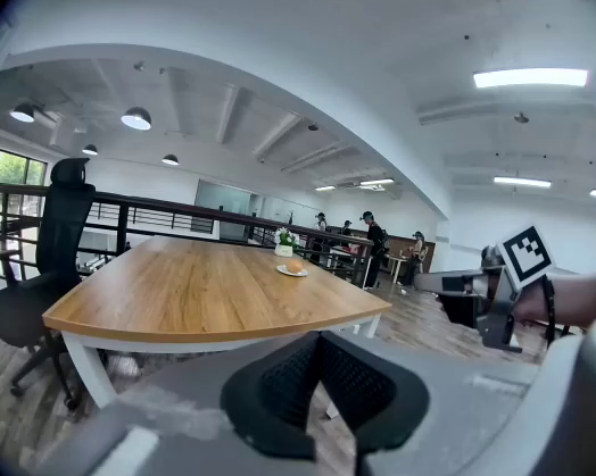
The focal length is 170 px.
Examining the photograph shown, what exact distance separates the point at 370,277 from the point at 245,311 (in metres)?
3.282

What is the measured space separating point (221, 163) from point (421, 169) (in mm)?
5650

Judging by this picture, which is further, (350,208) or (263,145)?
(350,208)

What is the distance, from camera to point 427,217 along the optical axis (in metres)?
4.217

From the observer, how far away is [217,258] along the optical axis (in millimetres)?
801

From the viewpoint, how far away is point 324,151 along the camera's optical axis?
13.941ft

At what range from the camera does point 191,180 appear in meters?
4.935

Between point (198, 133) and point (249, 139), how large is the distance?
1776 mm

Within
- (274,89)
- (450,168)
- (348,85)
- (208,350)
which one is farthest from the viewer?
(450,168)

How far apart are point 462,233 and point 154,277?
5.589 meters

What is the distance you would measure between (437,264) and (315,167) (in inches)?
187.76

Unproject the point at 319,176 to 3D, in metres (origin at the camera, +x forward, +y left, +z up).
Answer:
(5.906, -0.733, 2.206)

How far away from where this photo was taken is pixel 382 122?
1961 mm

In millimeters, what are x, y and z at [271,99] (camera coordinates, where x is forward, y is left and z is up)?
(1383, 275, 1324)

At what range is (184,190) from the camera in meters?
4.868

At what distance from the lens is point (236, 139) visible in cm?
499.2

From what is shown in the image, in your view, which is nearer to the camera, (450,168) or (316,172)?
(450,168)

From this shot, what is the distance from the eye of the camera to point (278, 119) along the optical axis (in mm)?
3744

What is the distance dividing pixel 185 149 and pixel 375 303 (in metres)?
6.449

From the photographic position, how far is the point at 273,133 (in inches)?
167.89

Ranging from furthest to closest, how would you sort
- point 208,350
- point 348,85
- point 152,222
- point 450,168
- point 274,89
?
1. point 152,222
2. point 450,168
3. point 348,85
4. point 274,89
5. point 208,350

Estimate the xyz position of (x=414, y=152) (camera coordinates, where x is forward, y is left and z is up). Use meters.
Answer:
(2.450, -2.020, 1.524)

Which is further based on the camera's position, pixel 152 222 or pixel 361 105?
pixel 152 222
